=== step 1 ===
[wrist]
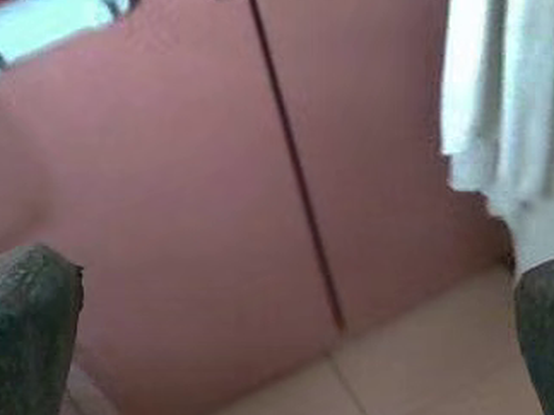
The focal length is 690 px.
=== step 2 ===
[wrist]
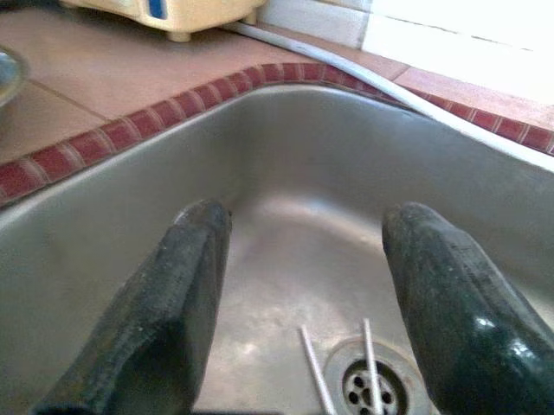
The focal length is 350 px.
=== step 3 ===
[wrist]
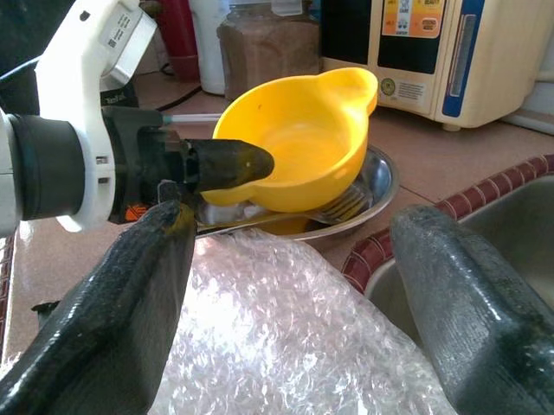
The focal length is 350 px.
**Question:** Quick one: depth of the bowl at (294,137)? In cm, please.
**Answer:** 28.1 centimeters.

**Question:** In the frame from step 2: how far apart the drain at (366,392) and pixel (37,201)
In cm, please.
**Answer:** 24.9 centimeters.

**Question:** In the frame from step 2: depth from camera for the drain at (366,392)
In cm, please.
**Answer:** 25.5 centimeters.

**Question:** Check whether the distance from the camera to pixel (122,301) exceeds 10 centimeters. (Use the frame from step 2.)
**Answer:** No.

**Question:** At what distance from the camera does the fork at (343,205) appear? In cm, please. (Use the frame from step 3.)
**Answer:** 24.4 centimeters.

